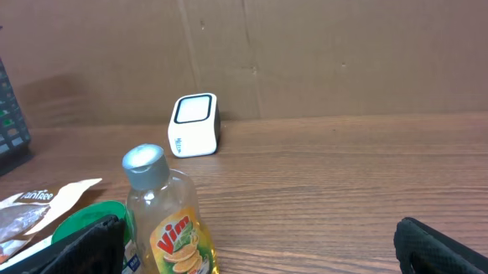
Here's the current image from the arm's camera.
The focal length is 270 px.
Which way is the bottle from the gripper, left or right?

Left.

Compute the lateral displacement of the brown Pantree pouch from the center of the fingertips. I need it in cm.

33cm to the left.

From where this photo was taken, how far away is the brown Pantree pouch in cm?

Around 39cm.

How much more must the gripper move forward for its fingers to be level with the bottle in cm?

Around 10cm.

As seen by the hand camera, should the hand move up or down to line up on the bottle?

Down.

